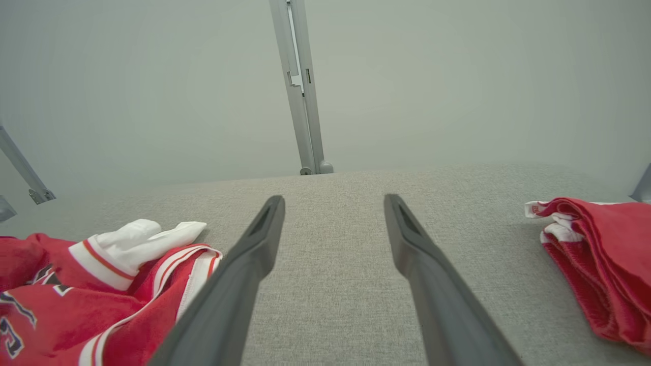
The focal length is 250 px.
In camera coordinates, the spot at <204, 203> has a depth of 14.9 in.
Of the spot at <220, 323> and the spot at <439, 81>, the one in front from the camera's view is the spot at <220, 323>.
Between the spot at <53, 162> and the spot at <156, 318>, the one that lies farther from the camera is the spot at <53, 162>.
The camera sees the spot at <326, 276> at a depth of 9.3 in.
